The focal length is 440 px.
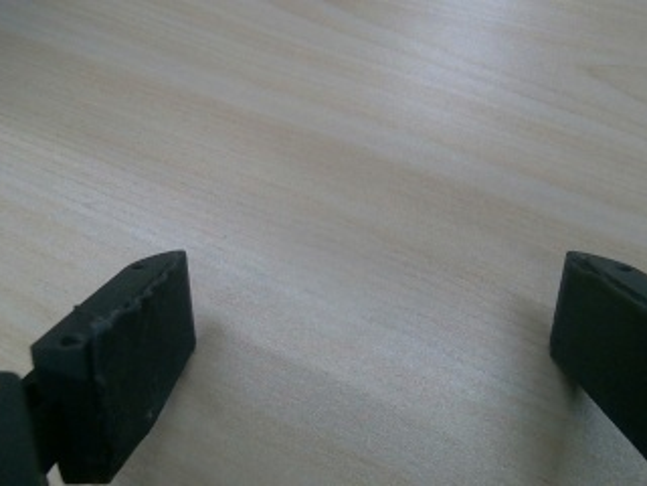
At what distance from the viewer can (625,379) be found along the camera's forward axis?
0.069 m

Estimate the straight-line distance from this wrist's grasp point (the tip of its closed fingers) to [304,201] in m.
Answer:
0.026

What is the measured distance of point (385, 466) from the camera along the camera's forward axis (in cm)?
8.9

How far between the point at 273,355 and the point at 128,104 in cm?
9.2

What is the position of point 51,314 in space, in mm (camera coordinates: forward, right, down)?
(105, -65, 17)

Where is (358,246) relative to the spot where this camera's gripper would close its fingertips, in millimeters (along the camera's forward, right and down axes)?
(1, -2, -8)

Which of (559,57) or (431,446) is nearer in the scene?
(431,446)

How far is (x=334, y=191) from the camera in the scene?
0.397 ft

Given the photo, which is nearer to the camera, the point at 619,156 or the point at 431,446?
the point at 431,446

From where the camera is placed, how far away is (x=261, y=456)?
0.090m

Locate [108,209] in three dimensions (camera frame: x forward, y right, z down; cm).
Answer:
(11.8, -5.8, -0.9)

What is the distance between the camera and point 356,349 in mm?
101

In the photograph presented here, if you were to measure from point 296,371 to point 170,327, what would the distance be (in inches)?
1.26

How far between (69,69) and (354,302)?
0.399 ft

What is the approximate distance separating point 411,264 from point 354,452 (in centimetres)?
4.6

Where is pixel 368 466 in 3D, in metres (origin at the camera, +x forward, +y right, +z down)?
(0.089, 0.009, 0.046)

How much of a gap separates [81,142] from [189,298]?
0.244 feet

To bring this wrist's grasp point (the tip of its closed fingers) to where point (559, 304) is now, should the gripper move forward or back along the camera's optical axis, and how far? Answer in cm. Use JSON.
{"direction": "back", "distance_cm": 2.8}

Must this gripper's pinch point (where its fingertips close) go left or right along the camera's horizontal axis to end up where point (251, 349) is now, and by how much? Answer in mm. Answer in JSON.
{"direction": "left", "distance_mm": 27}

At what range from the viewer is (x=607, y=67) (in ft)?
0.474

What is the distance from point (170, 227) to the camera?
11.6 cm

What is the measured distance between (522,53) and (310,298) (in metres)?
0.113

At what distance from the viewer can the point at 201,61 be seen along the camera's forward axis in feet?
0.478

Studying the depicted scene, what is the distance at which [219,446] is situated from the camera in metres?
0.091

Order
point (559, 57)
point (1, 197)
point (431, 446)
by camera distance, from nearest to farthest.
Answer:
point (431, 446) < point (1, 197) < point (559, 57)

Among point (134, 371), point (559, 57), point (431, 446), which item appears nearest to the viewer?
point (134, 371)

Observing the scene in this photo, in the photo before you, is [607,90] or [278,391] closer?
[278,391]
